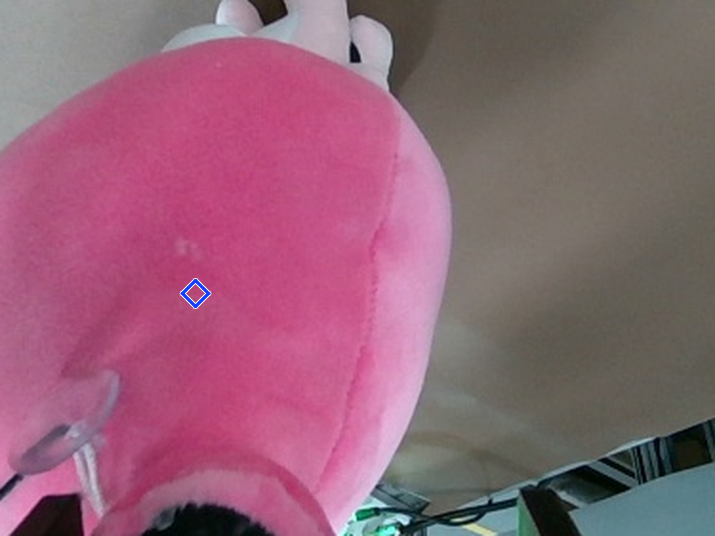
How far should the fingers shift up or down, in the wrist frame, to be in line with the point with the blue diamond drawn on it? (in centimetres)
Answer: up: 4.5
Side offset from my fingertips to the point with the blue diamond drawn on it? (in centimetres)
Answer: left: 2.6
